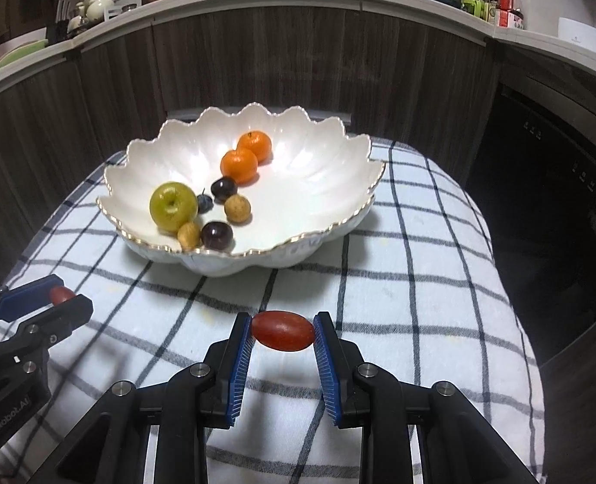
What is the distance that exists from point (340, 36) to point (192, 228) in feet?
2.034

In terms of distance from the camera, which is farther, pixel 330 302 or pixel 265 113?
pixel 265 113

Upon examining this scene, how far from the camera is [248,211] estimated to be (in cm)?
24.6

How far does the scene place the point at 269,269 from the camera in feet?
0.729

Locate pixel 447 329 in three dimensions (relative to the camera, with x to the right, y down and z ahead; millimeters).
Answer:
(117, 66, 177)

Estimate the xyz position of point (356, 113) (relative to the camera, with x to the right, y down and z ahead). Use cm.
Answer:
(16.5, -35.4, 66.8)

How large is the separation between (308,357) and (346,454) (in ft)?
0.236

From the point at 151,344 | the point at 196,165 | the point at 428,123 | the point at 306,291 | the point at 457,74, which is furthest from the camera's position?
the point at 428,123

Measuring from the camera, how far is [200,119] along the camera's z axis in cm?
32.1

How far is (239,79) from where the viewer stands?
0.630m

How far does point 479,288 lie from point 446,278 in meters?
0.035

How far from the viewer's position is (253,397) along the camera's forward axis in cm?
14.5

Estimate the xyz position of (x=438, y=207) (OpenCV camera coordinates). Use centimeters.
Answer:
(17.0, -4.2, 29.0)

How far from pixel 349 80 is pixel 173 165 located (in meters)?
0.534

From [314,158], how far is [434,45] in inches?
21.56

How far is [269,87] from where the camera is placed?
64.4 centimetres

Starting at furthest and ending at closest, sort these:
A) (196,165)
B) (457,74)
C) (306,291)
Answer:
(457,74) → (196,165) → (306,291)

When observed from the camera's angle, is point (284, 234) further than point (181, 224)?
Yes

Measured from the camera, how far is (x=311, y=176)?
1.020 feet

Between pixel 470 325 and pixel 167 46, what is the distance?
896mm

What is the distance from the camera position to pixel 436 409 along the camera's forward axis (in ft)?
0.177

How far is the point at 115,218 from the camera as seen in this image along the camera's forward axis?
17.5 centimetres

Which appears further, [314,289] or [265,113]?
[265,113]
